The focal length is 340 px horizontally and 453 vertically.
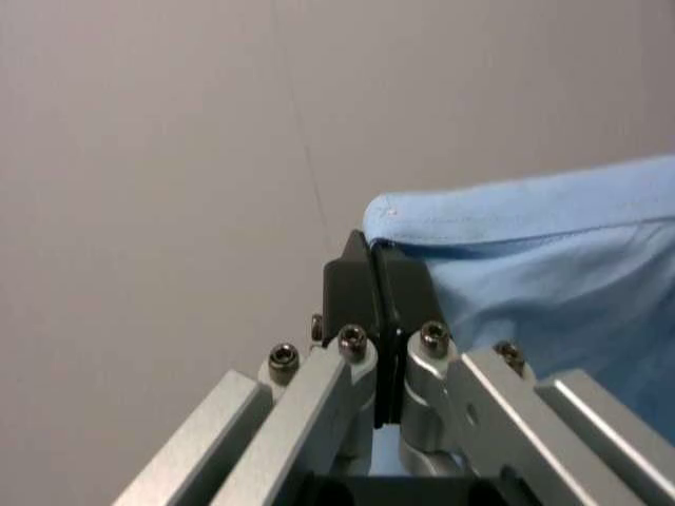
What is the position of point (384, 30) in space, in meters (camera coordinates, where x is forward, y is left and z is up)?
(0.501, -0.074, 0.249)

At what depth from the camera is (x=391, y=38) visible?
0.50 meters

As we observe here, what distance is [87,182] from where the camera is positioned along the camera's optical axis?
0.44 m

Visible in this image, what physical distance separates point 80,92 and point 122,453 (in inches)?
13.89

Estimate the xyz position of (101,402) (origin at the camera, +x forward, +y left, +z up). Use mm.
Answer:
(427, 293, -138)

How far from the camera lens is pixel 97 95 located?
17.44 inches

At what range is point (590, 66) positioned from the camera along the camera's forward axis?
52.1 cm

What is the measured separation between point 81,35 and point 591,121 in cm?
72.7

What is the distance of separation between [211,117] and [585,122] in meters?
0.55

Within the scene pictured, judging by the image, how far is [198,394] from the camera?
42.9 centimetres

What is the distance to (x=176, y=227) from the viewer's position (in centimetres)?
43.8

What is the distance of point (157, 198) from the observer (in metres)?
0.44

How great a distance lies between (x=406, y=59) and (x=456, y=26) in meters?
0.09

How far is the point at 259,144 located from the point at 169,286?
0.18m

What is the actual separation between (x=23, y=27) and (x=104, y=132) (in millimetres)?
146

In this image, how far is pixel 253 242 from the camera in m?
0.45

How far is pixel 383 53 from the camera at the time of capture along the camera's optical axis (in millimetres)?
497

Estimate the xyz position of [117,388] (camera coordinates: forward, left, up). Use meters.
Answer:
(0.426, 0.272, -0.125)
